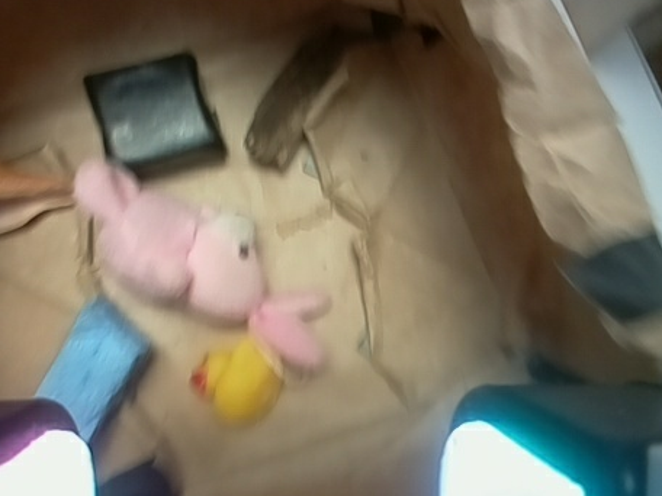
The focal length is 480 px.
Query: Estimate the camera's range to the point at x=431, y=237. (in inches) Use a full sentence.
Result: From the viewpoint of this photo, the point at x=431, y=237 is 8.4 inches away.
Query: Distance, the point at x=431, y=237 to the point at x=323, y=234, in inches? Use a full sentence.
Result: The direct distance between the point at x=431, y=237 and the point at x=323, y=234 works out to 1.8 inches.
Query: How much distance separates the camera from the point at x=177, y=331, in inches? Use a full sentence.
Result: The point at x=177, y=331 lies at roughly 7.5 inches from the camera.
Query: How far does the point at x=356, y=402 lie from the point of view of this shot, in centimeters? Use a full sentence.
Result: Looking through the camera, the point at x=356, y=402 is about 20.1 centimeters away.
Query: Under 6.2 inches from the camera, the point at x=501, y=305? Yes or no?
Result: No
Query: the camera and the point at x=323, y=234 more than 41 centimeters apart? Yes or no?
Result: No
